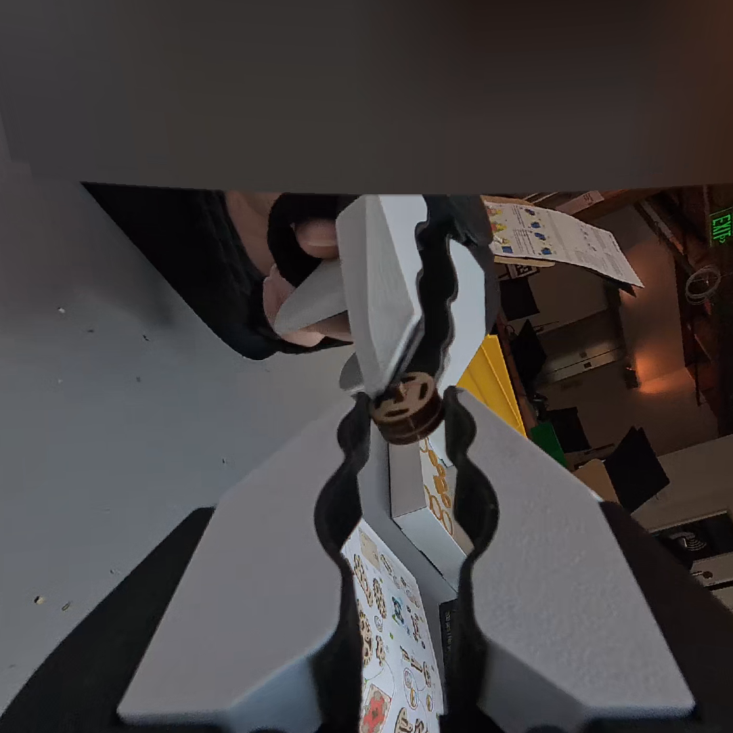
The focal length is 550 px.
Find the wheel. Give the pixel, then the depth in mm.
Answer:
[407, 413], 137 mm

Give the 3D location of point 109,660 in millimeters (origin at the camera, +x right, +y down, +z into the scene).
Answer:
(-32, 38, 67)

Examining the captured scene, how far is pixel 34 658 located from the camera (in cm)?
15.5

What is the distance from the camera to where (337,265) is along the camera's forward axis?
0.196m

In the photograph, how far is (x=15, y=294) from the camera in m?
0.209

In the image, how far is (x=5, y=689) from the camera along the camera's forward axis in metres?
0.144

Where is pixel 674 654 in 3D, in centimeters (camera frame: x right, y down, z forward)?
(3.9, 3.7, 6.1)

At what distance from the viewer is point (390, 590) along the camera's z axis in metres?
0.363

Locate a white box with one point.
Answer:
[426, 504]

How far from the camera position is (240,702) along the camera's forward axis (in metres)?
0.060

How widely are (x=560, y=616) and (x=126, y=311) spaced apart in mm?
236

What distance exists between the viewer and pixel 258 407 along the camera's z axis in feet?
1.058

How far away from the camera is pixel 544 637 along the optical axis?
0.065 meters
